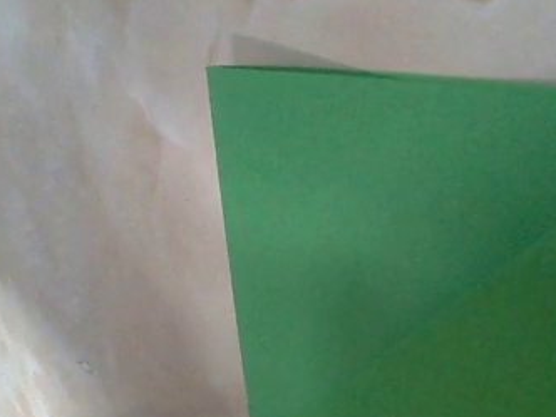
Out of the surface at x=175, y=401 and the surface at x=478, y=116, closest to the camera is the surface at x=478, y=116.
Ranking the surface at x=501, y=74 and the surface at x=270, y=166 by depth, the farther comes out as the surface at x=270, y=166.
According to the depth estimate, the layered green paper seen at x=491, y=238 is 6.4 cm from the camera.
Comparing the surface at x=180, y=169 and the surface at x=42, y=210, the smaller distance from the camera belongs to the surface at x=180, y=169.
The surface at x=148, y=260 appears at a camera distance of 12.5 cm.
